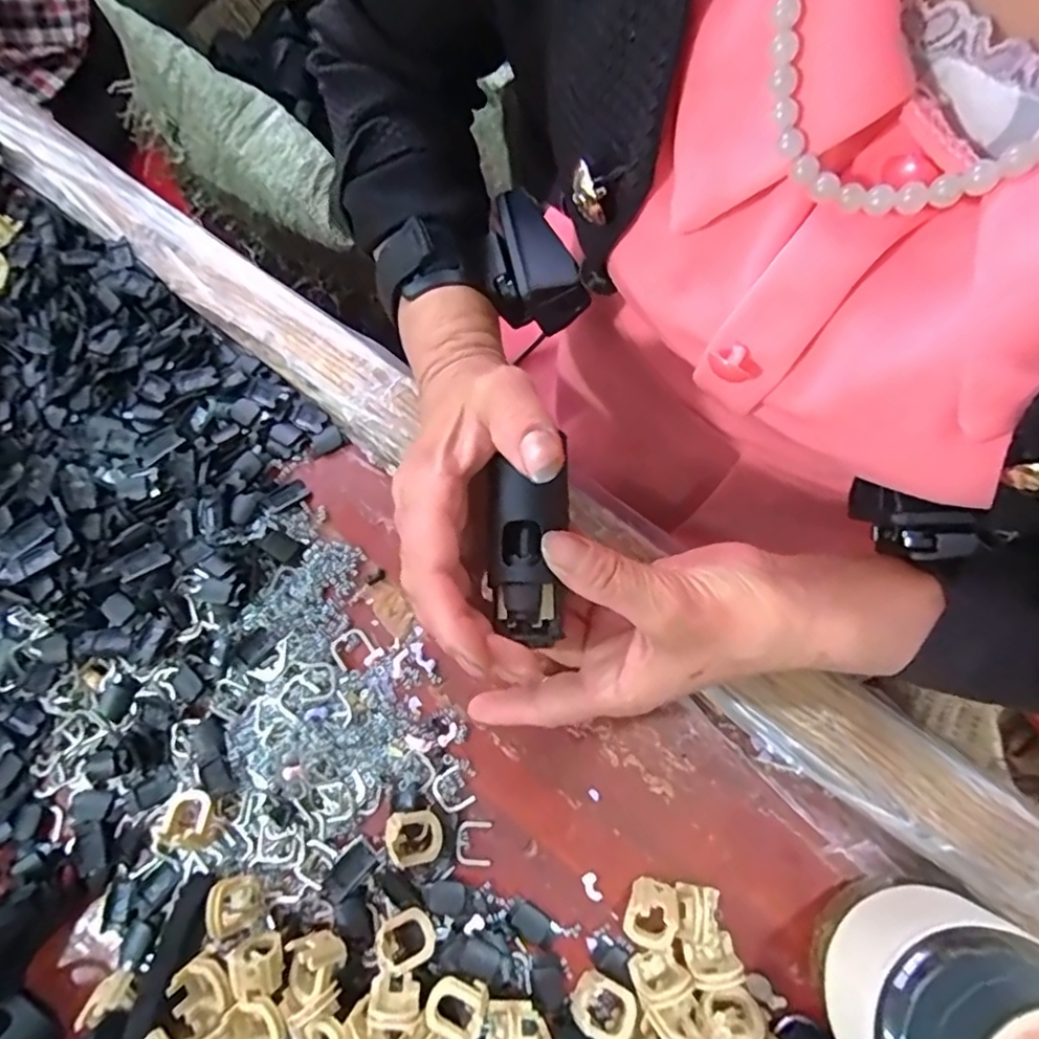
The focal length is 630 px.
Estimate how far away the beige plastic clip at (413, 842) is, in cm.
28.9
